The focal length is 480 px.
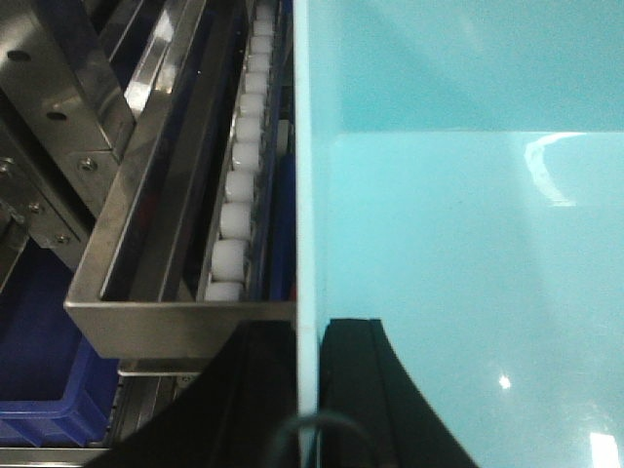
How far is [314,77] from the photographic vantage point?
0.438 feet

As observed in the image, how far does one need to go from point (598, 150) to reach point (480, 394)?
0.127 metres

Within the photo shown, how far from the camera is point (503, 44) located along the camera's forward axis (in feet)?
0.683

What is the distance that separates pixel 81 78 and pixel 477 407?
0.931 feet

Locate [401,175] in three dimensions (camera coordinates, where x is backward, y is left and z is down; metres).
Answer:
(-0.220, -0.046, -0.017)

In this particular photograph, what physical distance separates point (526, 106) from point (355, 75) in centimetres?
8.0

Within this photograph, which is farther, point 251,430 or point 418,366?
point 418,366

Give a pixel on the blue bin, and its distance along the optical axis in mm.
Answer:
[459,245], 206 mm

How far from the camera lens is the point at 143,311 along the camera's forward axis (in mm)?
306

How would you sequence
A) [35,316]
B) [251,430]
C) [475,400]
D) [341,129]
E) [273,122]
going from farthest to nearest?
[35,316], [273,122], [341,129], [475,400], [251,430]

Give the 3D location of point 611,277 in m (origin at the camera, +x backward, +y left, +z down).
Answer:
(-0.200, -0.128, 0.026)

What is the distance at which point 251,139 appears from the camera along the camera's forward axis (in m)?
0.438

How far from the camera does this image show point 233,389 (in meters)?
0.081

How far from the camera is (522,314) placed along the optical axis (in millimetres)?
193

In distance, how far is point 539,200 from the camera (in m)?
0.212

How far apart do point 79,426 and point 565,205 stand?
67.6 centimetres

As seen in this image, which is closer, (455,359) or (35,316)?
(455,359)

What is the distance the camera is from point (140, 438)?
0.225ft
